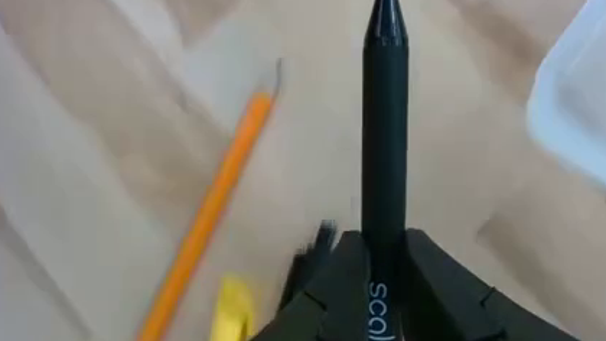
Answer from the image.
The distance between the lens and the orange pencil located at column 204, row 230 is 17.7 cm.
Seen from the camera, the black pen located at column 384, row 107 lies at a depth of 9.6 cm.
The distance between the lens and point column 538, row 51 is 16.8 cm.
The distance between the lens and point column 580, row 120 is 16.0 cm.
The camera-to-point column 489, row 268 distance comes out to 15.9 cm.
